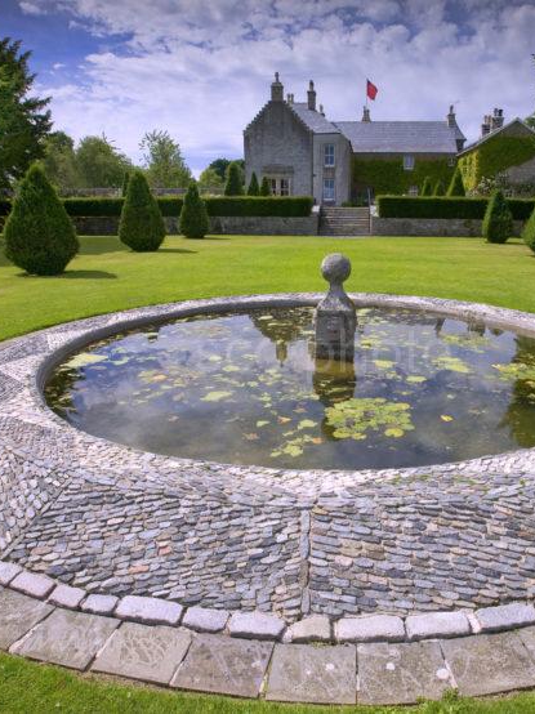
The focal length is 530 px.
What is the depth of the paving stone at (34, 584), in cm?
332.8
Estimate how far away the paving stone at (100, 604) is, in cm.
318.2
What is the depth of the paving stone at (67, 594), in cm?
324.4
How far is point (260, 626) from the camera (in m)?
3.035
